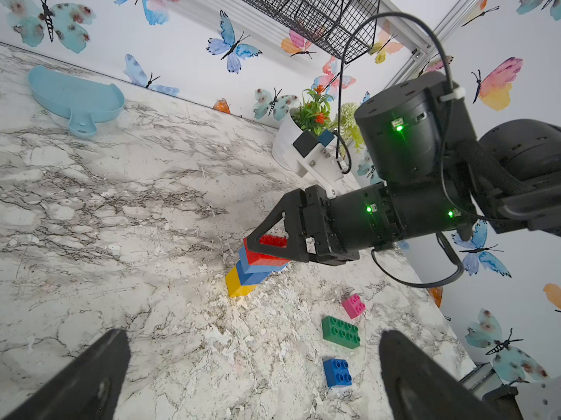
For the blue brick near [337, 366] to have a larger x coordinate than the yellow brick near [236, 290], which way must the x-axis increase across the image: right or left? Answer: Right.
If this photo were flipped vertically, would the green brick near [339, 332] appear on the right or left side of the gripper? Answer: Right.
Approaching the green brick near [339, 332] to sweep it apart from the yellow brick near [236, 290]: come at it from the left or right, in camera terms? Answer: Left.
